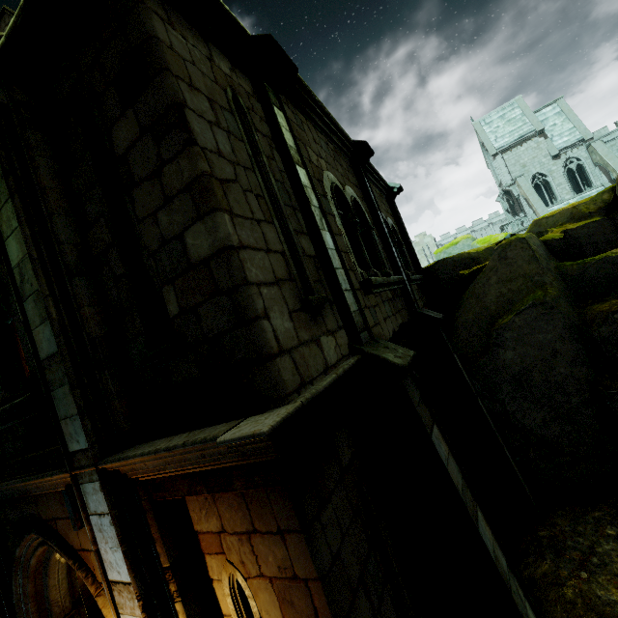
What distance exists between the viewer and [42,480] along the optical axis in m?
3.45

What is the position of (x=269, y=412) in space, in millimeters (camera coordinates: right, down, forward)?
(-290, 771, 2295)

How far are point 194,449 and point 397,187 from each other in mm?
10428

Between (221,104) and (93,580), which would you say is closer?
(221,104)

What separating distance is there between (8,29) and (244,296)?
142 inches

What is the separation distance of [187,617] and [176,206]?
3.72m

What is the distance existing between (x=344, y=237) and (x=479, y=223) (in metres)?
77.8

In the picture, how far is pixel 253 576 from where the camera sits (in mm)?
2742

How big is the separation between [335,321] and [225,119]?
94.4 inches

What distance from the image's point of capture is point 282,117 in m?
4.30

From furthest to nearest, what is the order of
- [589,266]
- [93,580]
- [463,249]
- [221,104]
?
[463,249]
[589,266]
[93,580]
[221,104]

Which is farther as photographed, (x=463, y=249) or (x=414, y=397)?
(x=463, y=249)

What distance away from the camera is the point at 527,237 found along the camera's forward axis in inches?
326

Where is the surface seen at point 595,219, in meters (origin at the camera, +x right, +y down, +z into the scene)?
(8.53, -2.66, 9.21)

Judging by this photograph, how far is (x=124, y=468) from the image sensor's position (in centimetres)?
288

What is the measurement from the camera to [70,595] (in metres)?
4.80

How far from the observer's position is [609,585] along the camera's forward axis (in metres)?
4.84

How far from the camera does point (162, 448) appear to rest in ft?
7.92

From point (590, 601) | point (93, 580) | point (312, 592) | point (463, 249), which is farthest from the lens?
point (463, 249)

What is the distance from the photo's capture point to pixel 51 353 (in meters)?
3.05

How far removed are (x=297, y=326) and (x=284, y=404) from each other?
77 centimetres

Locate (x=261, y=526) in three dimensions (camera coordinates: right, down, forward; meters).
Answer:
(-0.41, 1.86, 2.63)

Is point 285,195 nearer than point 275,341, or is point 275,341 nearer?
point 275,341
